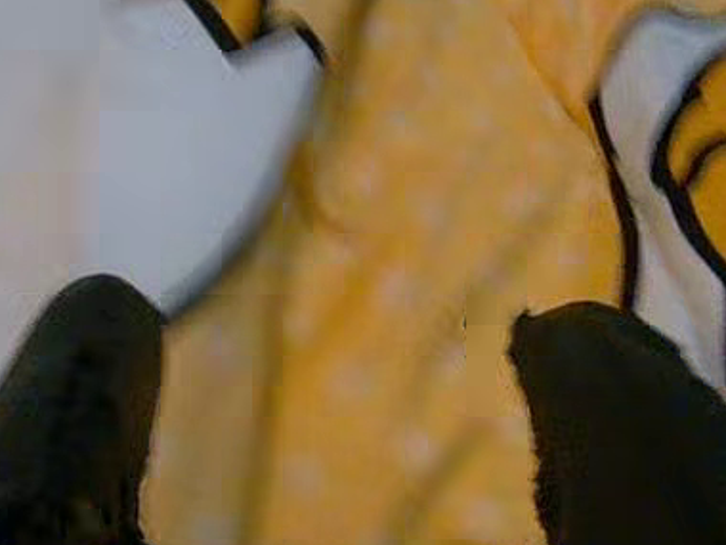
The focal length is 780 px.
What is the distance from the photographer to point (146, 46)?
0.733 ft

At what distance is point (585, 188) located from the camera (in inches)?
10.38

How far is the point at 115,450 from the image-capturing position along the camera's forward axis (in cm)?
7.3

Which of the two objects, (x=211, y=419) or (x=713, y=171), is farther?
(x=713, y=171)

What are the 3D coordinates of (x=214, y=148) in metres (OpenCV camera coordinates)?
(-0.041, -0.034, 0.210)

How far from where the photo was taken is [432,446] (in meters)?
0.217

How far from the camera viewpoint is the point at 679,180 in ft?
0.840

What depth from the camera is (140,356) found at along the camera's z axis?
8.8 cm

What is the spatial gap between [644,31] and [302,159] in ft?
0.504

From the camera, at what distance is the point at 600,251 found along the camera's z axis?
0.818 ft

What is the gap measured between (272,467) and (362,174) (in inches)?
3.85

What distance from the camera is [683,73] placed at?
11.46 inches

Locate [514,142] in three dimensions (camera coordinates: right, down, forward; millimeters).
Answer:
(52, -45, 273)

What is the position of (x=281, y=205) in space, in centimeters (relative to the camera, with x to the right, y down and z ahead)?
(-2.6, -2.1, 24.1)

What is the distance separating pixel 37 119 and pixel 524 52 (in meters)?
0.191

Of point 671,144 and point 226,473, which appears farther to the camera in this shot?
point 671,144

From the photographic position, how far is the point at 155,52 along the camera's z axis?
22.3 centimetres

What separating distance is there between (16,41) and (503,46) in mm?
204

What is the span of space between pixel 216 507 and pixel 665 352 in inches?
5.59

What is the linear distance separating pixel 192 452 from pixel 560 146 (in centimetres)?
16.2
